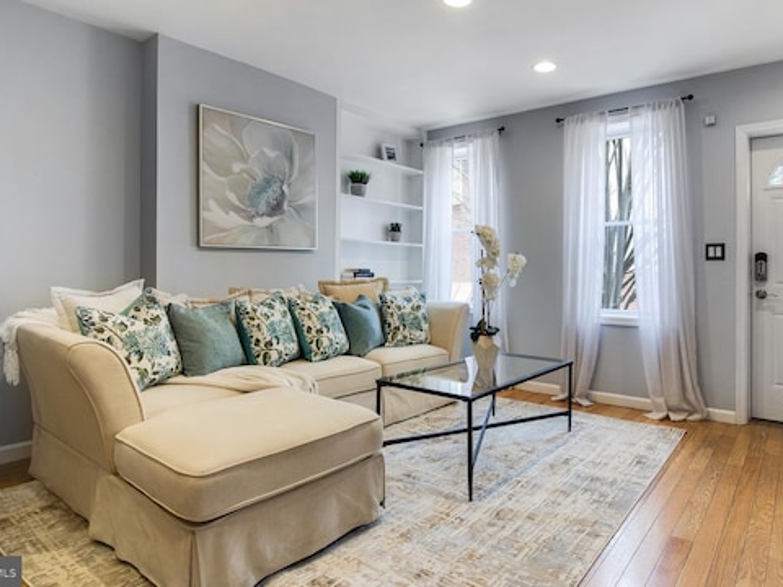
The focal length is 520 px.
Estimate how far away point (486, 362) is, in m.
3.162
